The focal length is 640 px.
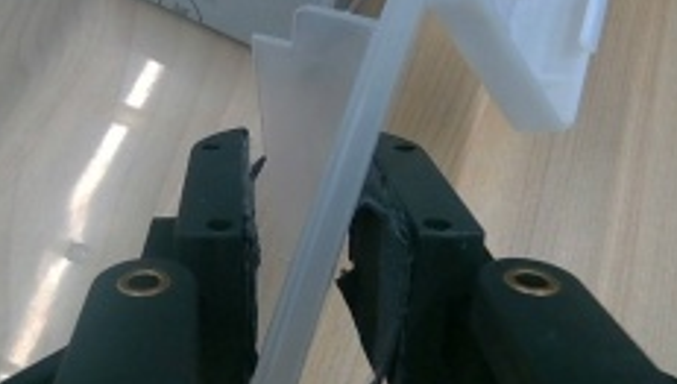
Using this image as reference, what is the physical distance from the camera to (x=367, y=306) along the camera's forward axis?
3.76 inches

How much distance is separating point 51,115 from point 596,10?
0.516 feet

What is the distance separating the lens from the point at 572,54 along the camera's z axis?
0.499 feet

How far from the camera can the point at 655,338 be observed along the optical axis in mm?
178

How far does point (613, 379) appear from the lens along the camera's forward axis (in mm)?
64

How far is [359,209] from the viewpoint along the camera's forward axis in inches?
3.87

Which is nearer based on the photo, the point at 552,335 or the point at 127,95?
the point at 552,335

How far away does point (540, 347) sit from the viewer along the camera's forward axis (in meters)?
0.067

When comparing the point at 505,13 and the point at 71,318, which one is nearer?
the point at 505,13

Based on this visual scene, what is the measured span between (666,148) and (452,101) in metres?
0.065

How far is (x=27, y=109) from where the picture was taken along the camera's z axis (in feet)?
0.639

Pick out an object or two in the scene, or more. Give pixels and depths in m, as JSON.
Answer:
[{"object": "latch", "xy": [596, 19], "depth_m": 0.159}]

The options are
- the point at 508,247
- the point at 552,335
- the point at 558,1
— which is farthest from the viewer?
the point at 508,247

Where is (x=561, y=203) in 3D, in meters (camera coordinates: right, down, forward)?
(0.064, 0.004, 0.194)

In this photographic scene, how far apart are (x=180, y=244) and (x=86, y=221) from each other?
0.114m

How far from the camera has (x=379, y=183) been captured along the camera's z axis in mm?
98

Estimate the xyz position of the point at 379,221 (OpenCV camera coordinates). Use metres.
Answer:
(0.006, 0.004, 0.092)

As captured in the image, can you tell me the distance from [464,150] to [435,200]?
0.115 m
